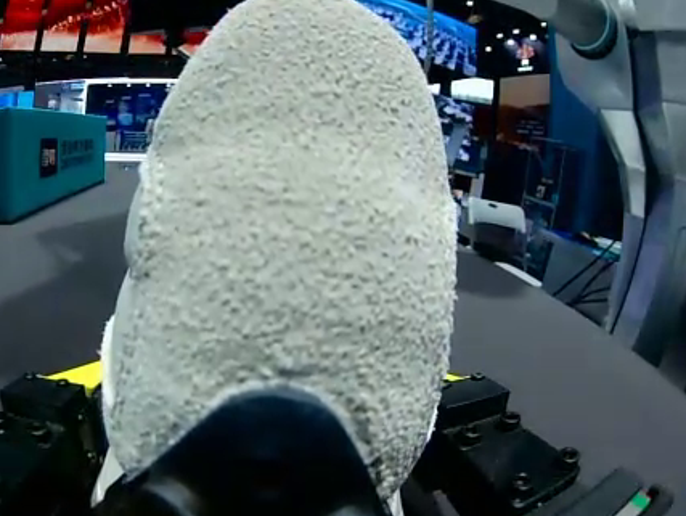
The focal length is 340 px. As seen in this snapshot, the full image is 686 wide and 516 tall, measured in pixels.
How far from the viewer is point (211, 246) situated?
50 millimetres

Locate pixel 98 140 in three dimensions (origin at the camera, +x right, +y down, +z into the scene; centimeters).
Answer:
(-45.5, -22.5, 49.6)

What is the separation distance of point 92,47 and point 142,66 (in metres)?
0.899

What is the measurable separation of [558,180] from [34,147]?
252.3 cm

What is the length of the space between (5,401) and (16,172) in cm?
38.2

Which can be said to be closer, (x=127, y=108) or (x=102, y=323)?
(x=102, y=323)

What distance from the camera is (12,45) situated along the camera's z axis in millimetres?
2444

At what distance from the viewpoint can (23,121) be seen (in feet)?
0.778

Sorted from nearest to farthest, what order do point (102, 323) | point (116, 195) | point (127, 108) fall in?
point (102, 323) < point (116, 195) < point (127, 108)

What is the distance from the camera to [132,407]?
0.152 feet

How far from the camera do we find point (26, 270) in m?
0.175

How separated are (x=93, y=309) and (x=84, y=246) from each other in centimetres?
12.7

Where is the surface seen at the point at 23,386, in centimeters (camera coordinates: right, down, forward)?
(-7.2, 3.3, 4.8)

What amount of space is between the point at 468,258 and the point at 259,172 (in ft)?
1.372

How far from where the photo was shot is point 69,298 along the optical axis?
0.165 metres

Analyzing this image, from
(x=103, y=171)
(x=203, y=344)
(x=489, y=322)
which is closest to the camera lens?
(x=203, y=344)

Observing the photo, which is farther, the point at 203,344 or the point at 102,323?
the point at 102,323

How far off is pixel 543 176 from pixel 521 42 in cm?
263.2

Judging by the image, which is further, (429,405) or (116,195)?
(116,195)

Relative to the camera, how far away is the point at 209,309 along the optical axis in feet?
0.161

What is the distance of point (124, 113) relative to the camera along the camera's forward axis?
397.3cm

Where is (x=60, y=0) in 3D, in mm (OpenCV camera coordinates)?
(-3944, -3914, 2587)

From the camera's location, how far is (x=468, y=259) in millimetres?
418
